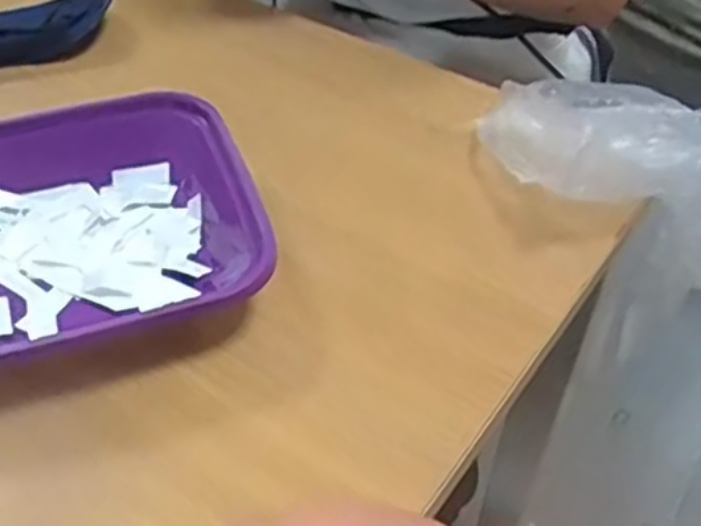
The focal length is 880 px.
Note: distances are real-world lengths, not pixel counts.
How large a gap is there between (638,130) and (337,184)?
17.9cm

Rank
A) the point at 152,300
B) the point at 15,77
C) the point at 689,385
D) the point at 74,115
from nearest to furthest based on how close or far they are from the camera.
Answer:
the point at 152,300 < the point at 74,115 < the point at 15,77 < the point at 689,385

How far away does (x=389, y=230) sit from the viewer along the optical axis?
20.24 inches

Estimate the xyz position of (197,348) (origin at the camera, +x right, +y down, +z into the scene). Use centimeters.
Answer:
(-7.8, 4.3, 44.7)

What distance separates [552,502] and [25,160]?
833mm

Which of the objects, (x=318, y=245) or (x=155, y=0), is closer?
(x=318, y=245)

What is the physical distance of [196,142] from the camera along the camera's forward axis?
0.52 metres

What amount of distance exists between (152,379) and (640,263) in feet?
1.18

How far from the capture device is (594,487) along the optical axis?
43.29 inches

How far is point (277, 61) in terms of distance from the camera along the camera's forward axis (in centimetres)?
62.9

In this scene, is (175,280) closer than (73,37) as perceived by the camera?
Yes

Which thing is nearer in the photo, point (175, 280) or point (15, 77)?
point (175, 280)

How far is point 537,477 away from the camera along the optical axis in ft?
3.65

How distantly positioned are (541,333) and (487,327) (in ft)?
0.09

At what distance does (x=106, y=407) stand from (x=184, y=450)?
46mm

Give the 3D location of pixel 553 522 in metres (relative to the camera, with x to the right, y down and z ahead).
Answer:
(0.259, 0.331, 1.116)

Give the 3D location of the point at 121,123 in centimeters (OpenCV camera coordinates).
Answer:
(-13.7, -8.3, 52.7)

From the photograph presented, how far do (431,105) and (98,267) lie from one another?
249 mm

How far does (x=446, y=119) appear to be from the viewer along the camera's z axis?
1.908 ft

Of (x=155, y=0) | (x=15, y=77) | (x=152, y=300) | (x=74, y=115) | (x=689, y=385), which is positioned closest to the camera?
(x=152, y=300)

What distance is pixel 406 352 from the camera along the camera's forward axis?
1.473 ft

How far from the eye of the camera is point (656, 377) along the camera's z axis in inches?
45.88

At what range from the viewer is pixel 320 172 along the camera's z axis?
0.55 metres
